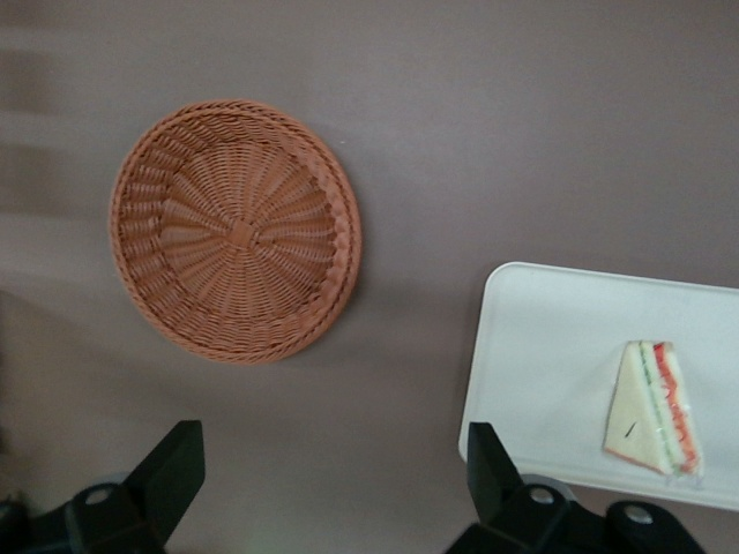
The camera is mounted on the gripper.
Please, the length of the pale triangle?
14.3 cm
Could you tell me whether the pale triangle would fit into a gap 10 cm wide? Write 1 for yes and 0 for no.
1
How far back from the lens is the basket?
53.2 cm
